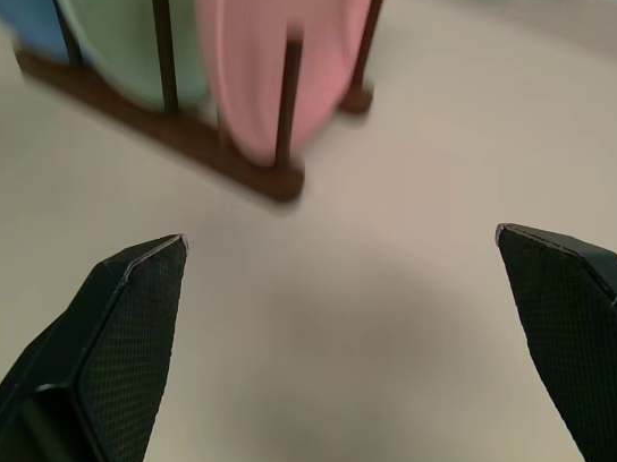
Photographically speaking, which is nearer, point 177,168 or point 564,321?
point 564,321

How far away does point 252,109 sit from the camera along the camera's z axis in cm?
20.2

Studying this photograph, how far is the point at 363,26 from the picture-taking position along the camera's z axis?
0.273 meters

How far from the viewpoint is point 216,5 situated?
14.8 cm

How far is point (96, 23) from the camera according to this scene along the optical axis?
210 mm

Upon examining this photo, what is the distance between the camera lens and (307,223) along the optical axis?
24.7 cm

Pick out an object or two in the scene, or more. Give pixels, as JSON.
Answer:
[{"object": "pink plate", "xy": [271, 33]}]

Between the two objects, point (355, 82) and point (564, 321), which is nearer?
point (564, 321)

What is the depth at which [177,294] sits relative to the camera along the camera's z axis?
0.097m

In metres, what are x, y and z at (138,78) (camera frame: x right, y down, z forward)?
(-0.093, -0.084, 0.240)

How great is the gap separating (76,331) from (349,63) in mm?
249

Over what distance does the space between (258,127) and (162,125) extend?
78 mm

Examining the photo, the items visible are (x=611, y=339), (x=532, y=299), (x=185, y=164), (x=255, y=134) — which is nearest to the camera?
(x=611, y=339)

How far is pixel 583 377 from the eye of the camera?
0.240 ft

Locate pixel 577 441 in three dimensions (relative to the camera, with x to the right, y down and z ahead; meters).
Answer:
(0.044, 0.035, 0.075)

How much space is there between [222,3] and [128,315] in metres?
0.121

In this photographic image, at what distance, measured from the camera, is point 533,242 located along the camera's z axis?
0.288 ft

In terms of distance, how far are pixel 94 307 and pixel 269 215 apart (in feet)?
0.604
